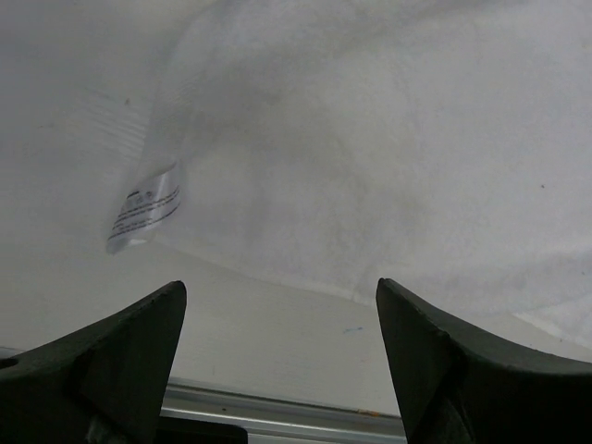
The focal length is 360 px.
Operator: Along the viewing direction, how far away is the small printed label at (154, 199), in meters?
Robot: It's 0.214 m away.
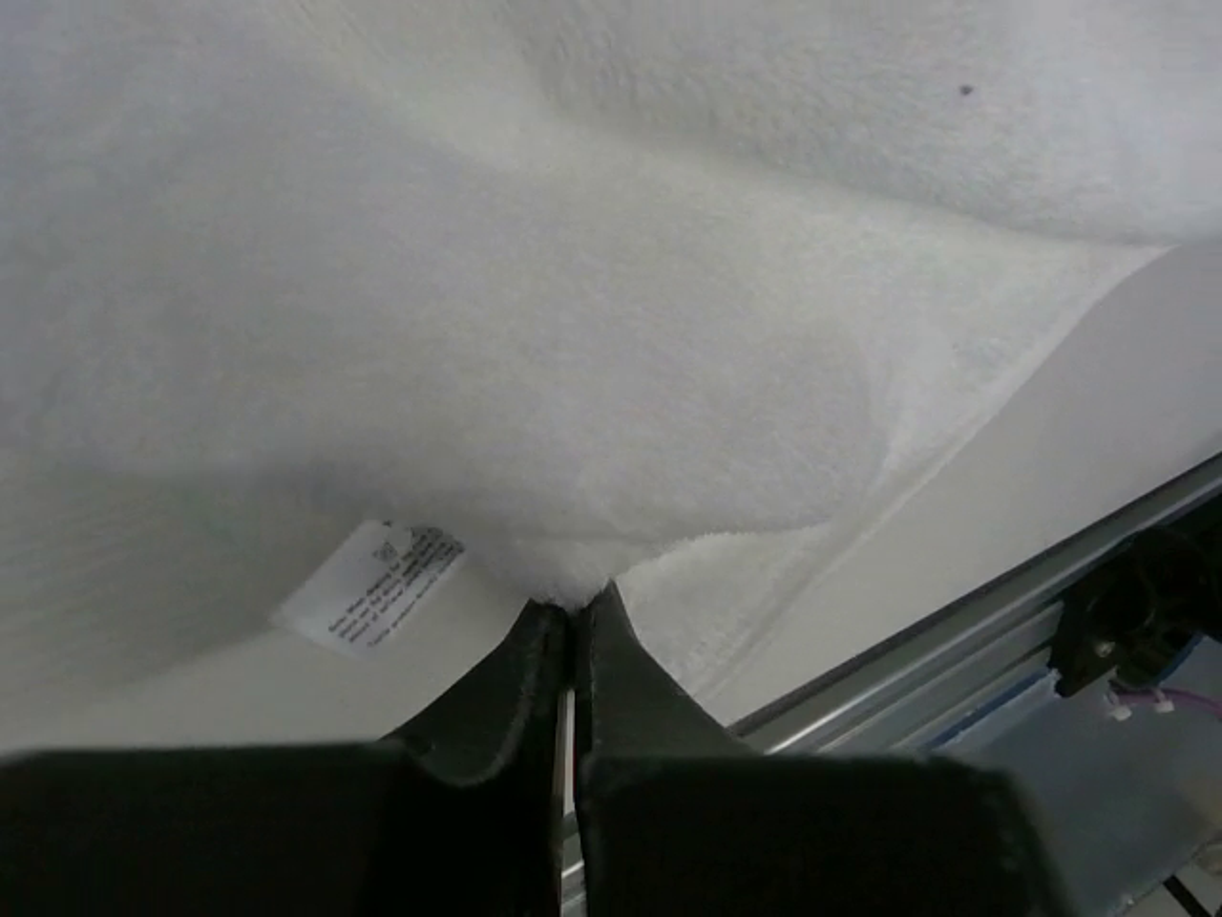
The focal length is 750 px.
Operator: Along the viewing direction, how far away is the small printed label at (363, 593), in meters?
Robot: It's 0.159 m away.
